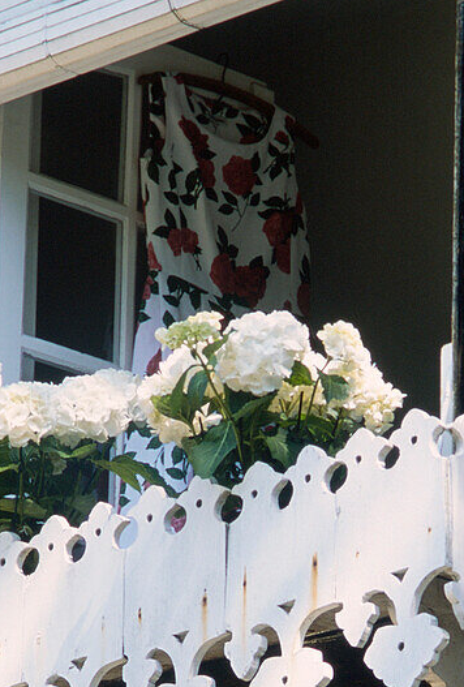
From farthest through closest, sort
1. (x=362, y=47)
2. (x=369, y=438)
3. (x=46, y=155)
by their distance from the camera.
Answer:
(x=362, y=47)
(x=46, y=155)
(x=369, y=438)

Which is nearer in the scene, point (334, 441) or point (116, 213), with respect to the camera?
point (334, 441)

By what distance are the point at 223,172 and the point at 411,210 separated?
2605 millimetres

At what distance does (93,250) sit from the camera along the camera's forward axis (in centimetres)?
872

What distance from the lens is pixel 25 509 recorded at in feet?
22.9

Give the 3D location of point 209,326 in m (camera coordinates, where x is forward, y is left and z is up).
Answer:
(6.56, 0.04, 0.03)

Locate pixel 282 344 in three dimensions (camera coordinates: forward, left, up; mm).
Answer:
(6417, -78, -2)

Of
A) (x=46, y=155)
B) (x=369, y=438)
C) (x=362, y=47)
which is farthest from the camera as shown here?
(x=362, y=47)

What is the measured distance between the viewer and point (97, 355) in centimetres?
854

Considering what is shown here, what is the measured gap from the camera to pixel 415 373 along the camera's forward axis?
11.8 m

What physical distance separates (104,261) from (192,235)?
0.21m

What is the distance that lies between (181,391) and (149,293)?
1.93 metres

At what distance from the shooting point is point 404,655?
221 inches

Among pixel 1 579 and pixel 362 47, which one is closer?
pixel 1 579

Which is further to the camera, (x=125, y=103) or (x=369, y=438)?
(x=125, y=103)

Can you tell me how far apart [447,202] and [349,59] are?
0.50m

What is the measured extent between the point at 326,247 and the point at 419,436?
5899 mm

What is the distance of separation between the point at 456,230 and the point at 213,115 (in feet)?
9.04

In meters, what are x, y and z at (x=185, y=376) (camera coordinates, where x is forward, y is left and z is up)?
(6.55, 0.07, -0.05)

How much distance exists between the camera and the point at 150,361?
8.26 m

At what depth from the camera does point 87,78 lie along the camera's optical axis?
9.10 m

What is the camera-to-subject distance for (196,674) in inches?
241

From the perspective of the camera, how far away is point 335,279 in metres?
11.6
